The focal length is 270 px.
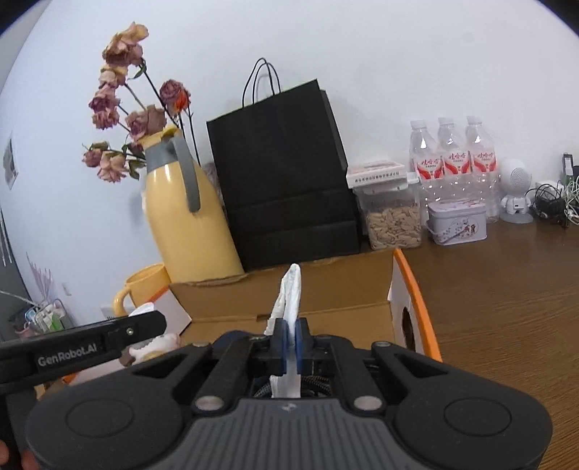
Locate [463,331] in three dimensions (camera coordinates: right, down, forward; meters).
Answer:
(0.175, 0.071, 0.225)

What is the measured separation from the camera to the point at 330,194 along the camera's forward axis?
46.6 centimetres

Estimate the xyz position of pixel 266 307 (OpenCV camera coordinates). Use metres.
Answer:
(-0.031, 0.063, 0.356)

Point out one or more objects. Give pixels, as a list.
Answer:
- white plastic bag [291, 289]

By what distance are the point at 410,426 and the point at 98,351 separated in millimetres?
131

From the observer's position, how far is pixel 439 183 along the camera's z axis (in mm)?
452

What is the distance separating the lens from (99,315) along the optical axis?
1.125 metres

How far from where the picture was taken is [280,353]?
0.308ft

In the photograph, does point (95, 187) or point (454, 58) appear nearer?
point (454, 58)

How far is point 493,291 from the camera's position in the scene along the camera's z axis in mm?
260

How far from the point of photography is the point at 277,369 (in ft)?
0.295

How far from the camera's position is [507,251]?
326 mm

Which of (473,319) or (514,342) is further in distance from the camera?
(473,319)

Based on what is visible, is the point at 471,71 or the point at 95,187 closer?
the point at 471,71

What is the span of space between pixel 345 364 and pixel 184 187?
0.410 metres

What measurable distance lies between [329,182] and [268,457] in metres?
0.459

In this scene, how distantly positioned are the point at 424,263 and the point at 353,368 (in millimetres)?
363

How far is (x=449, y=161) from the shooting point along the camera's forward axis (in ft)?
1.416
